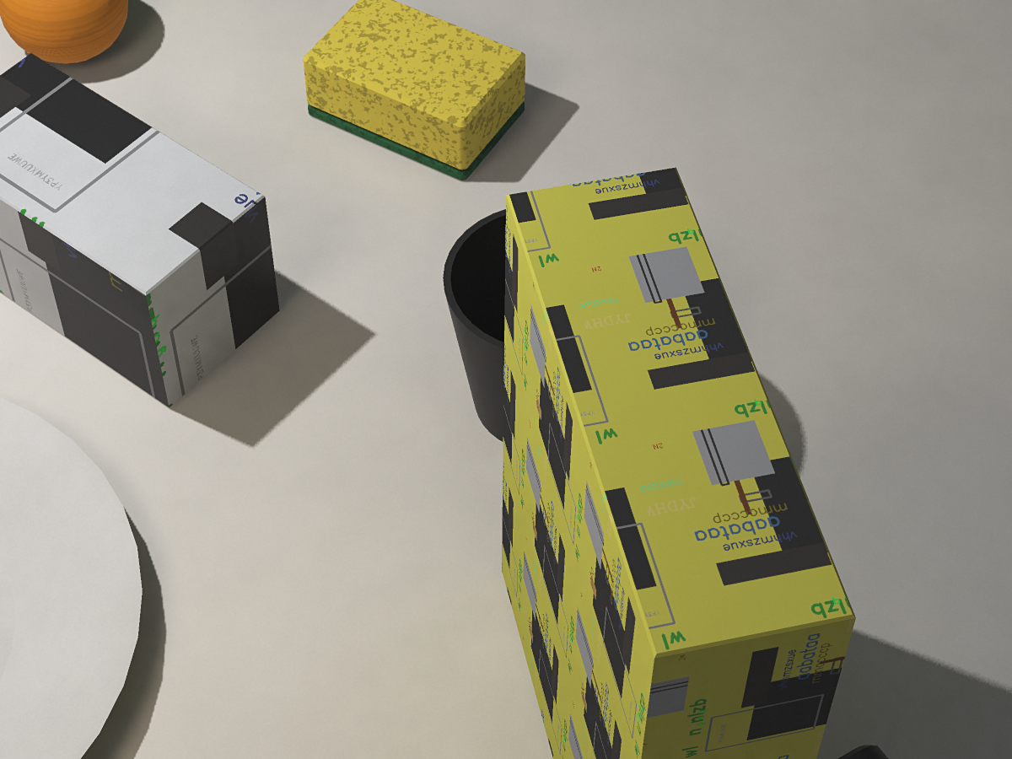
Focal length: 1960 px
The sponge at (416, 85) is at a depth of 89.8cm.
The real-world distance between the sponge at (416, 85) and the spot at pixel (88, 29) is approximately 16.1cm.
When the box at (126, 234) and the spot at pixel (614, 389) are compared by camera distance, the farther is the box at (126, 234).
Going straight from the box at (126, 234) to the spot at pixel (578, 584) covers 28.3cm.
